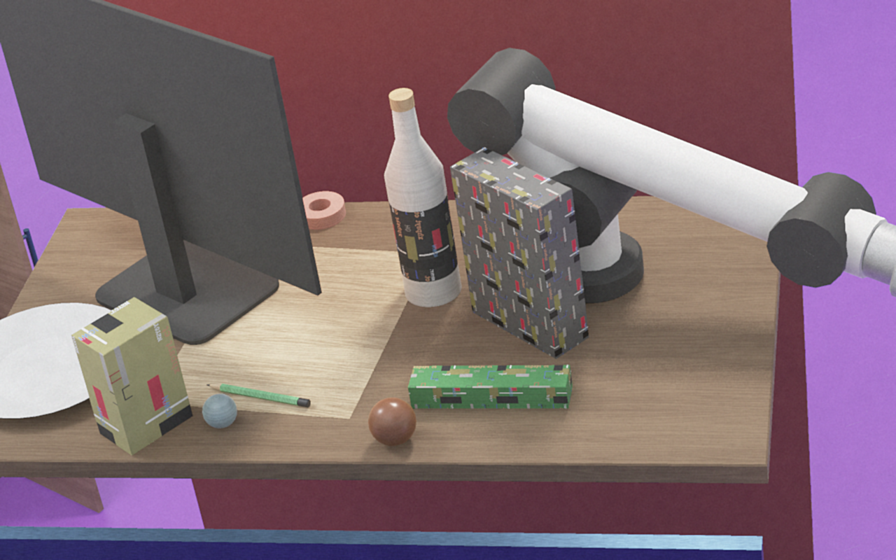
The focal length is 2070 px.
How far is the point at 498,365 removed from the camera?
100.32 inches

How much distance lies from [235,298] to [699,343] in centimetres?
63.3

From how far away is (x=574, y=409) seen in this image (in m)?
2.513

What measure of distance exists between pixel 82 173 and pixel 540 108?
668mm

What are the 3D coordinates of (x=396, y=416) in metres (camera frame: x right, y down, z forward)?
(-0.061, 0.163, 2.466)

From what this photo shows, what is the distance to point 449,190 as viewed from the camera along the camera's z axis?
3169mm

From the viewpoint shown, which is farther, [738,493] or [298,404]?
[738,493]

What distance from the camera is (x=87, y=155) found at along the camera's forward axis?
2808mm

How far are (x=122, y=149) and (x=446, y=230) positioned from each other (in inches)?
17.00

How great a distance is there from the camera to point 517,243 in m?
2.540

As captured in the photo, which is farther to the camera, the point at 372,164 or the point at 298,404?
the point at 372,164

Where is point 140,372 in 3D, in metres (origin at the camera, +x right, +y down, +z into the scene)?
(-0.373, 0.112, 2.513)

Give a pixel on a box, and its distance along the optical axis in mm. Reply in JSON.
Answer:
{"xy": [521, 251], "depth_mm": 2543}

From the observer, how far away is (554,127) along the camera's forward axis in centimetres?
258.9

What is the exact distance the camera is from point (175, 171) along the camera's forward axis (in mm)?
2680

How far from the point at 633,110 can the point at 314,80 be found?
476mm

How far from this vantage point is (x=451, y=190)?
124.71 inches

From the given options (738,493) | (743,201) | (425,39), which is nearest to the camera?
(743,201)
